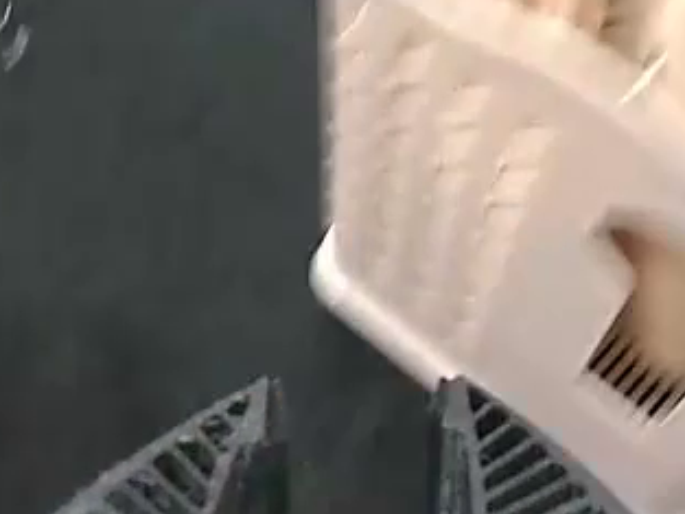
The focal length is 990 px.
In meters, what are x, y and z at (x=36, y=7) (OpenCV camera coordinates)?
(-0.108, -0.088, 0.350)

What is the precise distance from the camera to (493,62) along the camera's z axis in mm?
192

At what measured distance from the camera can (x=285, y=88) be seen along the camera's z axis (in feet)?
1.12

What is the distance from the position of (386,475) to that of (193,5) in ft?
0.59

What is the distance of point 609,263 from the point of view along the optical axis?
0.21m

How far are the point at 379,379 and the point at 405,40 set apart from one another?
12.3cm

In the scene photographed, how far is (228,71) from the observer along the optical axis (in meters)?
0.34

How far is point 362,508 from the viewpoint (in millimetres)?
281

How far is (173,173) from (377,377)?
95 millimetres

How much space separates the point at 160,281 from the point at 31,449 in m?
0.06

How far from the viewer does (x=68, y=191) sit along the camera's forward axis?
1.046 ft

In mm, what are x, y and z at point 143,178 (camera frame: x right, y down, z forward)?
(-65, -26, 323)

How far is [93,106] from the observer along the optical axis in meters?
0.33

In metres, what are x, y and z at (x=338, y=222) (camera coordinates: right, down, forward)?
(-0.001, -0.010, 0.291)

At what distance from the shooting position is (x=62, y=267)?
0.31m

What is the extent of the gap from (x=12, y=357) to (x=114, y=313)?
0.03m

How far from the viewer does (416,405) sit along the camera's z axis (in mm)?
295
